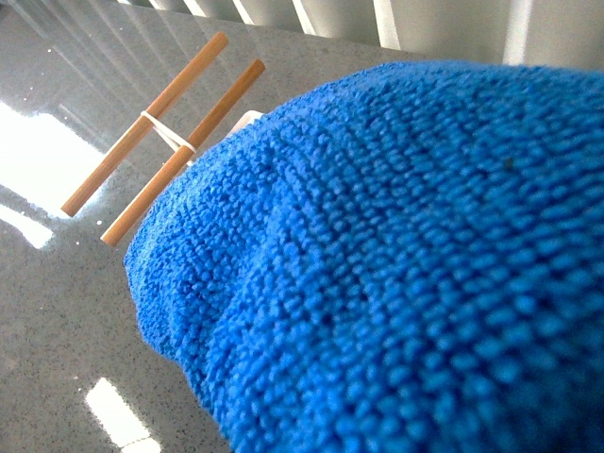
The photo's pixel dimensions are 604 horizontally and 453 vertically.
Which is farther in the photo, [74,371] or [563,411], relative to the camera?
[74,371]

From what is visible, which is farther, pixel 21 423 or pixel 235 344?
pixel 21 423

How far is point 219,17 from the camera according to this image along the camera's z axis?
2.339ft

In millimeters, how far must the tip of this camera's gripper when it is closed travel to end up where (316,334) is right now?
40

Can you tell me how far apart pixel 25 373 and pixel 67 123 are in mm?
491

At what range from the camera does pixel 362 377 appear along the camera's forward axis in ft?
0.175

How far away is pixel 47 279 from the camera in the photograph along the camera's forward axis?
0.524m

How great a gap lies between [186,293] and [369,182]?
0.045m

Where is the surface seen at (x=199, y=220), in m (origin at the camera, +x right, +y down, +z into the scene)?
(-0.023, -0.002, 0.086)

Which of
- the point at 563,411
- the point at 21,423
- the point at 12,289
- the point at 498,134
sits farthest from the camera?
the point at 12,289

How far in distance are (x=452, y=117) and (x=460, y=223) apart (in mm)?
23

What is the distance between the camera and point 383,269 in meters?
0.062

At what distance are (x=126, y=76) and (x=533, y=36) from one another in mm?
692

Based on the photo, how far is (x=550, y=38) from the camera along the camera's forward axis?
37.3cm

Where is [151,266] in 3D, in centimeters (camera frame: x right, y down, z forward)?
(-3.9, 0.9, 9.6)

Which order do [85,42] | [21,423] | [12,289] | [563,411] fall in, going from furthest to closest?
[85,42], [12,289], [21,423], [563,411]

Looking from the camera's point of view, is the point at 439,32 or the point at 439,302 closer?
the point at 439,302

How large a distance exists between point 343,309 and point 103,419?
0.431 m

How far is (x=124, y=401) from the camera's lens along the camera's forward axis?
1.279ft

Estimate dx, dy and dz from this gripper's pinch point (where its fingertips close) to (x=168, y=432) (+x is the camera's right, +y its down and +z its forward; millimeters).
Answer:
(-136, 171, 257)

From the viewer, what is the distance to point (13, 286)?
0.542 m

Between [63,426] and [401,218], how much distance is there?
48.2cm

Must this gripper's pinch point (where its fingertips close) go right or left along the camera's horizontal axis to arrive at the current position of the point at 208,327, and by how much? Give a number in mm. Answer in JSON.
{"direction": "left", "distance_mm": 27}

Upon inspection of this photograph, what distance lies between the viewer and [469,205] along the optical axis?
62 mm

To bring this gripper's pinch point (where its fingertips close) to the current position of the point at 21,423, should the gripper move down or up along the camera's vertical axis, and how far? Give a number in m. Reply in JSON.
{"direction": "down", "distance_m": 0.195}

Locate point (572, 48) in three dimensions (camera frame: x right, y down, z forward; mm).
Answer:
(275, -186, 379)

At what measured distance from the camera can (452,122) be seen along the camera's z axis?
0.071 m
